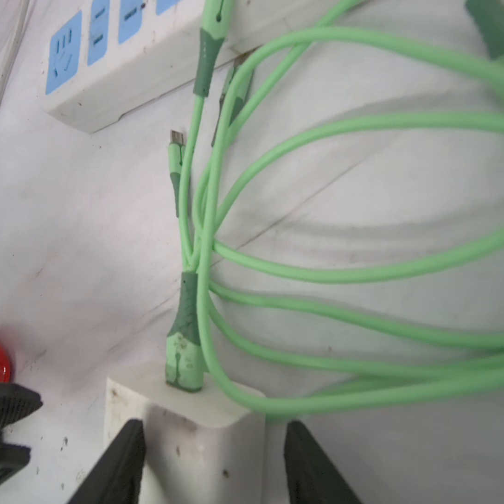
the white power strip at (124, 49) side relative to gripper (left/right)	left
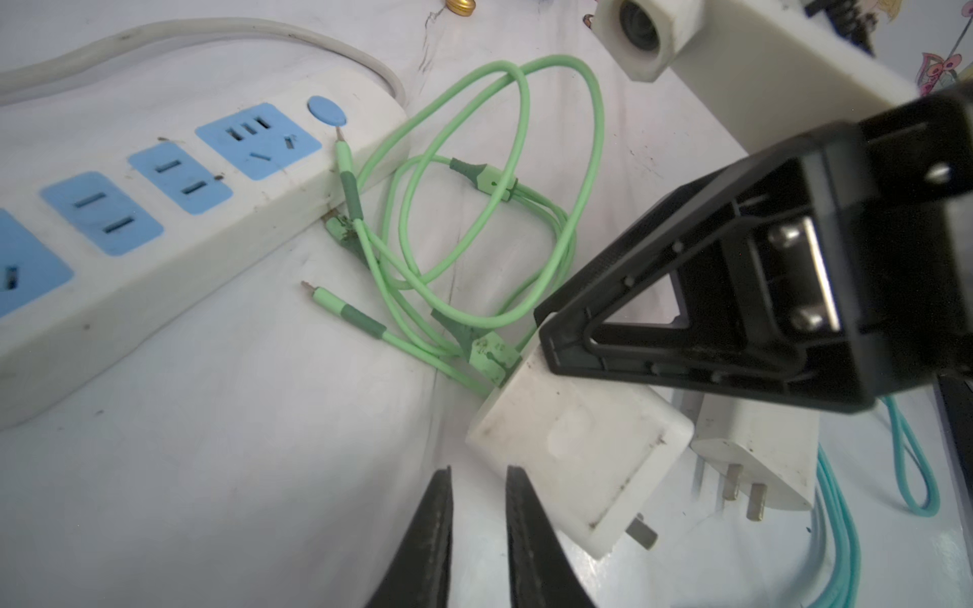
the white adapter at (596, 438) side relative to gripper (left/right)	right
